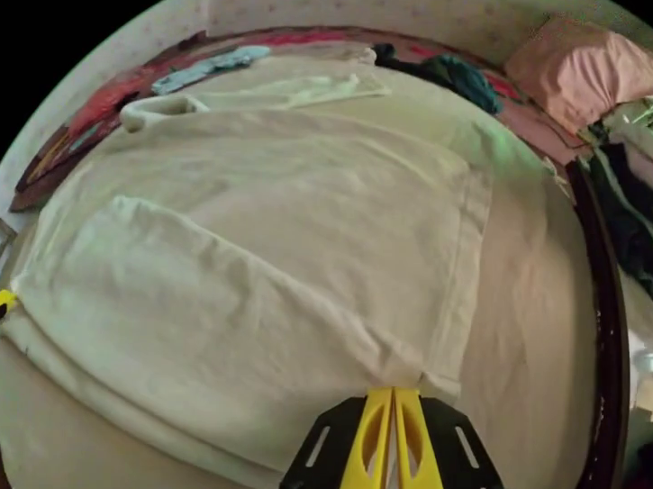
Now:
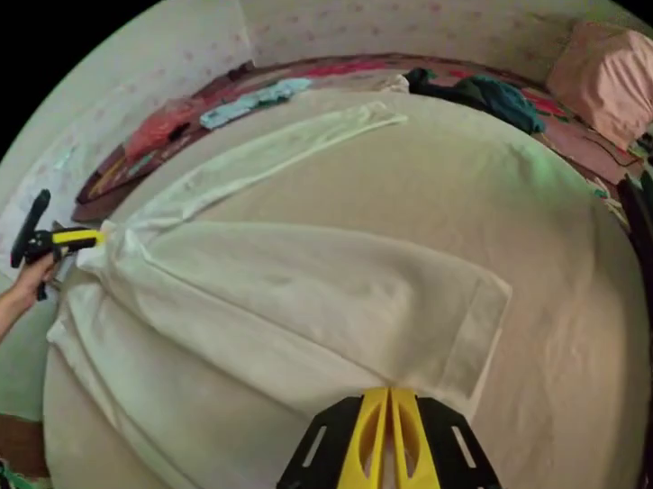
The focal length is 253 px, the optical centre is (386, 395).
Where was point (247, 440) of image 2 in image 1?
[258, 387]
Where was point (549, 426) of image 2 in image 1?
[524, 354]
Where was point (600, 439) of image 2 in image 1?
[563, 366]
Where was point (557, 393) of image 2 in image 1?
[526, 329]
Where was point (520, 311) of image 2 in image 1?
[491, 263]
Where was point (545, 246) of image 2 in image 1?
[506, 212]
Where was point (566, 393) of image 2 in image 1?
[533, 328]
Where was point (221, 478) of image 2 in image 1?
[231, 433]
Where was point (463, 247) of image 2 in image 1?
[440, 209]
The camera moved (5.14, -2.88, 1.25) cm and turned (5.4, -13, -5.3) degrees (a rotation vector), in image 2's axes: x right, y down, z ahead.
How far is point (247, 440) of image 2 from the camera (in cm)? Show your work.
Same point in image 1: (258, 387)
Lens distortion: too large to triangulate
Estimated depth ≈ 16.7 cm
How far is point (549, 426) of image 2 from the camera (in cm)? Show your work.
Same point in image 1: (524, 354)
Lens distortion: too large to triangulate
Estimated depth ≈ 17.1 cm
